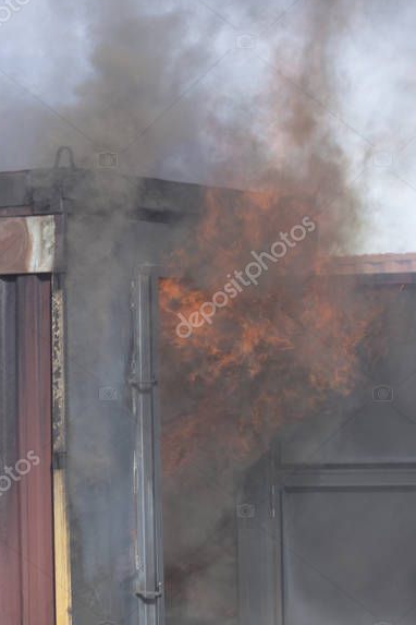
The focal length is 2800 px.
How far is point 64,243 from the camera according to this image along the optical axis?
16435 mm

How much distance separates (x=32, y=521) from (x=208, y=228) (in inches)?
96.6

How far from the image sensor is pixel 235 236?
1799 cm

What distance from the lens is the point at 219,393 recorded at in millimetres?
18404

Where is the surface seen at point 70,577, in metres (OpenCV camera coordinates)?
(-0.80, 1.54, 16.28)

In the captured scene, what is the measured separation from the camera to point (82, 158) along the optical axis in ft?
57.9

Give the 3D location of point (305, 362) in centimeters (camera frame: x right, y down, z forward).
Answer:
(63, 32, 1799)

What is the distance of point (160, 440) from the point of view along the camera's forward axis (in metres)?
18.0

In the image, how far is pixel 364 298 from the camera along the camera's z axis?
17.9 meters

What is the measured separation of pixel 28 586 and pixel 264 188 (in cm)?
364

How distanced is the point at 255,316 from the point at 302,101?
184cm

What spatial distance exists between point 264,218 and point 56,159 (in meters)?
2.02

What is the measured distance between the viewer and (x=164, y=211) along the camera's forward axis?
17.5m

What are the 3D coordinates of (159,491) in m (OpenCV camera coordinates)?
(-0.30, 1.09, 17.13)

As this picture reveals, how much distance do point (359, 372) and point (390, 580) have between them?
137 cm

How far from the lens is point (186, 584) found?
20.2 metres

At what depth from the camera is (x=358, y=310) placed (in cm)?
1795

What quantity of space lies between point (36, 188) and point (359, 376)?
2.65 m
